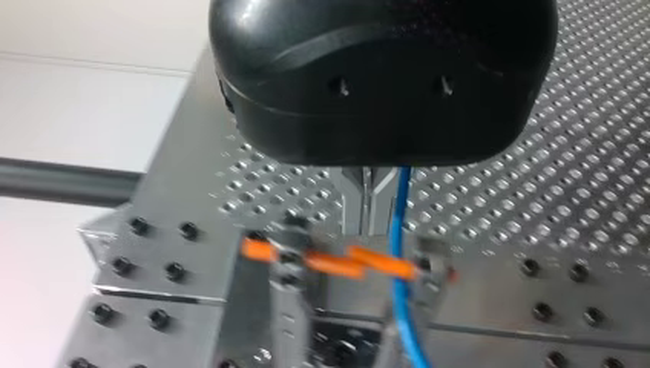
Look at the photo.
**Question:** Give me the depth of the spot at pixel (16, 25).
**Answer:** Estimated at 148.7 centimeters.

**Question:** Estimate depth: the spot at pixel (186, 180).
**Answer:** The depth is 32.3 centimeters.

**Question:** Tell me: the spot at pixel (551, 149) or the spot at pixel (430, 154), which is nearer the camera?
**Answer:** The nearer one is the spot at pixel (430, 154).

**Question:** Please tell me the depth of the spot at pixel (169, 114) as seen from the camera.
**Answer:** Around 146.2 centimeters.

